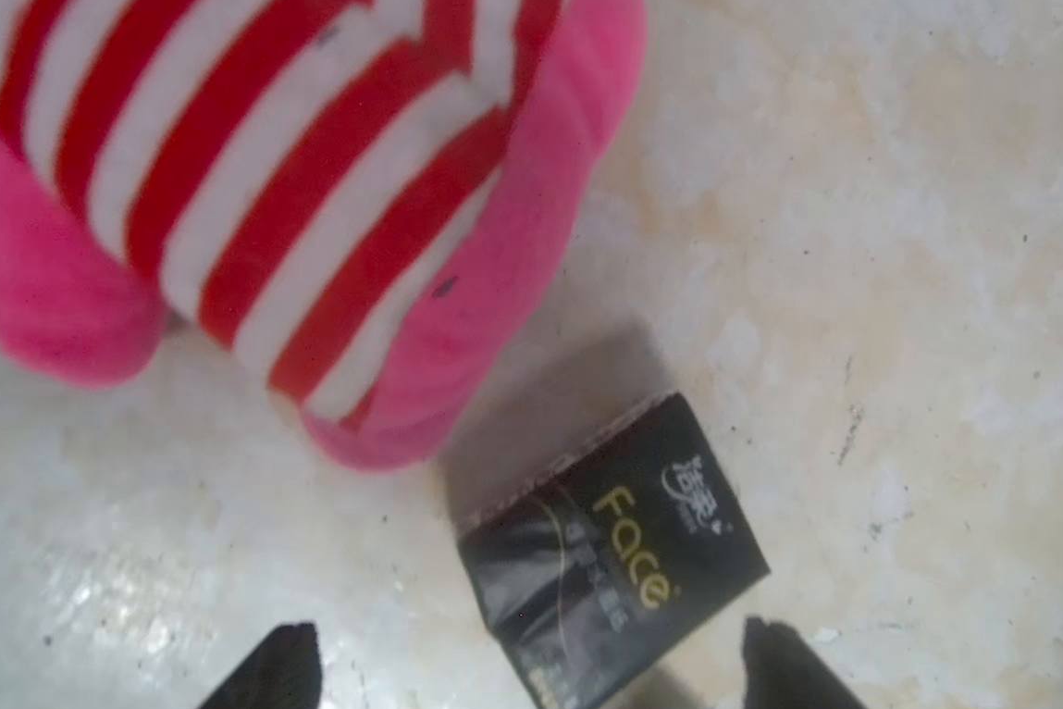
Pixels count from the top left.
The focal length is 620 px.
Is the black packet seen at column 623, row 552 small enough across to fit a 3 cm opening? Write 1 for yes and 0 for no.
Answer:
0
